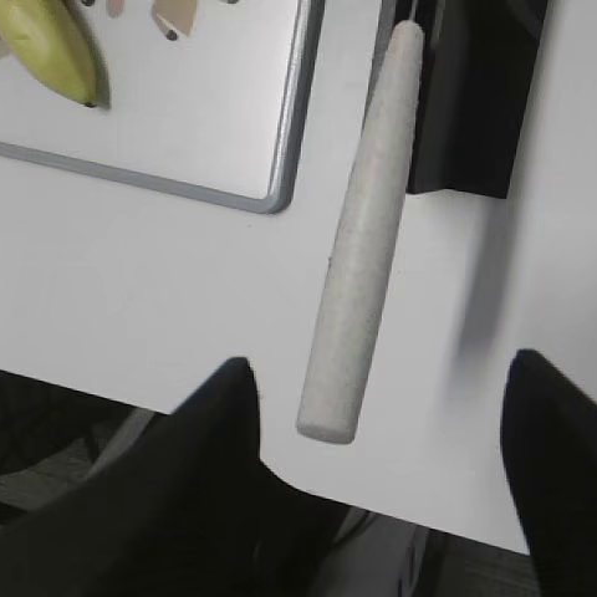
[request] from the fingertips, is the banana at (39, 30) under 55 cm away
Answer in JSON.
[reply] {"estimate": true}
